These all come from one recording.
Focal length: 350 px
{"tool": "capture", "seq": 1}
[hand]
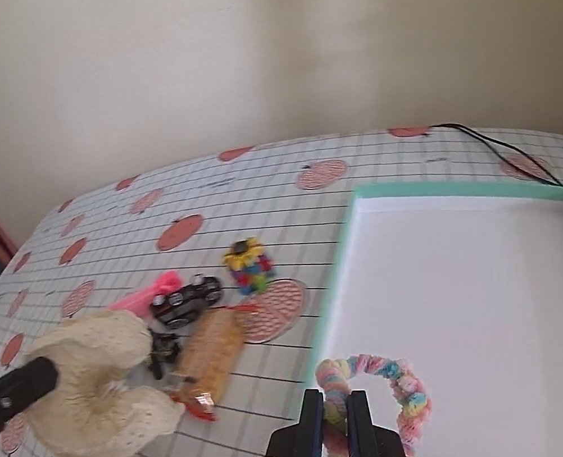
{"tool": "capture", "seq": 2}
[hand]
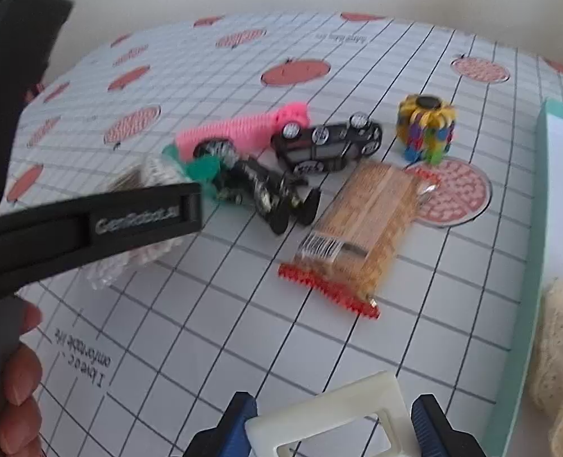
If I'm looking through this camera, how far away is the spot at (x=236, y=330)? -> About 19.9 cm.
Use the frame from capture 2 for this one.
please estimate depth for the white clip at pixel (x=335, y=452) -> About 14.4 cm.
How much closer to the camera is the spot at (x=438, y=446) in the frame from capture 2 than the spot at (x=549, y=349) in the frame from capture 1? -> 10.5 cm.
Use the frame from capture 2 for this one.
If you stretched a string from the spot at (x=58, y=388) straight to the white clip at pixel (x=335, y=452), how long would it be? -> About 20.5 cm.
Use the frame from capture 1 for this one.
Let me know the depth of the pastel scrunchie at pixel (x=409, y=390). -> About 13.0 cm.
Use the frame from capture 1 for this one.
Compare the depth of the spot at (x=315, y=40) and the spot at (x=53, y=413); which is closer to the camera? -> The spot at (x=53, y=413).
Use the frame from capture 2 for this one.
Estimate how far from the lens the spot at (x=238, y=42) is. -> About 50.2 cm.
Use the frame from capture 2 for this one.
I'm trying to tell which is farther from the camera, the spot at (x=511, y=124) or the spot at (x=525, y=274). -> The spot at (x=511, y=124).
